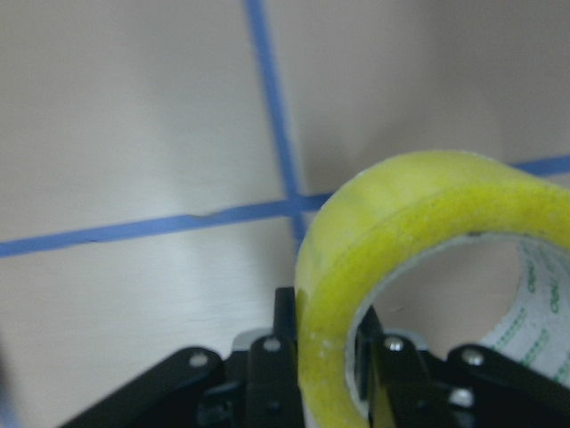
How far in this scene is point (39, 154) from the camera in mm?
229

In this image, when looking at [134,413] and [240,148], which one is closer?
[134,413]

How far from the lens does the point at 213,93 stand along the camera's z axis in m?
0.22

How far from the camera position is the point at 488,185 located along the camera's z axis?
0.353 feet

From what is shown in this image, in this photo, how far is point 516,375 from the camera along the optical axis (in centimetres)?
9.8

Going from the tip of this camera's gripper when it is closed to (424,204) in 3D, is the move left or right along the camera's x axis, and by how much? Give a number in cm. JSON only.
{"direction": "right", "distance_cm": 2.3}

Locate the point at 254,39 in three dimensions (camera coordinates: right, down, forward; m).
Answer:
(-0.019, -0.086, 0.207)

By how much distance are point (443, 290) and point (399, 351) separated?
14.3 cm

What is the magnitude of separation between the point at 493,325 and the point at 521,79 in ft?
0.45

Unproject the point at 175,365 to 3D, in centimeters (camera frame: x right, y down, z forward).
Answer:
(-2.9, 3.8, 10.4)

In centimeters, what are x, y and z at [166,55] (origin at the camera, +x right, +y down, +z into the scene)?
(-6.4, -8.0, 21.1)

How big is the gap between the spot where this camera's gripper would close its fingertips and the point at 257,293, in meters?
0.09

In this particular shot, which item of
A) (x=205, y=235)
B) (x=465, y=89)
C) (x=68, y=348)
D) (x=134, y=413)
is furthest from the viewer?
(x=68, y=348)

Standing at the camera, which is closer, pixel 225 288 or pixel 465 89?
pixel 465 89

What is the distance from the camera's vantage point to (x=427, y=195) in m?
0.11

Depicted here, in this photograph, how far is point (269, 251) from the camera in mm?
238

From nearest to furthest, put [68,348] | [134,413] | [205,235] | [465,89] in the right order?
[134,413]
[465,89]
[205,235]
[68,348]

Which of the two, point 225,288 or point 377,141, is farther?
point 225,288

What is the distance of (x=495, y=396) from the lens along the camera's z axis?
0.10 metres

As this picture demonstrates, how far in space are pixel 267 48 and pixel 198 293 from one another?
0.14m

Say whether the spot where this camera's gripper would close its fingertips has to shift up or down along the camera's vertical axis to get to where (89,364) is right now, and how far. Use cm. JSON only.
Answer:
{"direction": "down", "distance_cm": 5.8}

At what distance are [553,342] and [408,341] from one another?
9.4 cm

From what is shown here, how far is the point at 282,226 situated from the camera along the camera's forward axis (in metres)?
0.23

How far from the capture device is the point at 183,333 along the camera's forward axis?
0.838 ft

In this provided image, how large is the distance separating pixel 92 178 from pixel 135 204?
2.7 centimetres

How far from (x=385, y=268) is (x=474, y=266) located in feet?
0.47

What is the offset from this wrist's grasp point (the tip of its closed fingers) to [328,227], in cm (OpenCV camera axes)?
(0.0, -3.4, -2.2)
